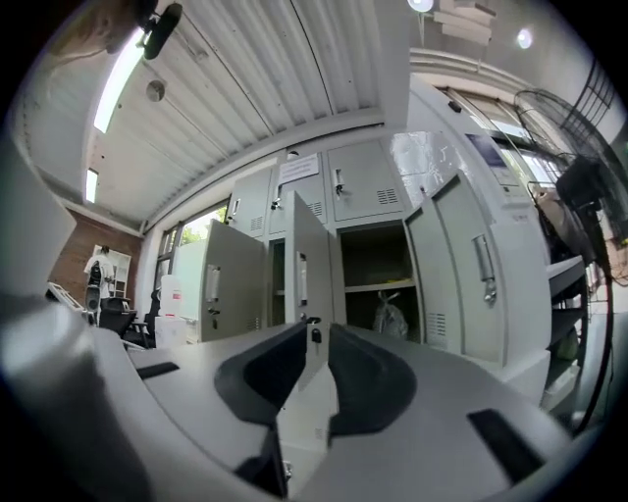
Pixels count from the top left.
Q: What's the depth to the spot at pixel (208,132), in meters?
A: ~1.202 m
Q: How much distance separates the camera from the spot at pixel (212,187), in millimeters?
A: ~1719 mm
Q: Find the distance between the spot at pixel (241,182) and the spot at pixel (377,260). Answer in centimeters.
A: ~90.3 cm
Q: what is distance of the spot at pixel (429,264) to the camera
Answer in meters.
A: ~0.366 m
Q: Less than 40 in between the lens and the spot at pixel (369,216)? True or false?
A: true
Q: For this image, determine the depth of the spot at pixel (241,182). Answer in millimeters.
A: ~799 mm
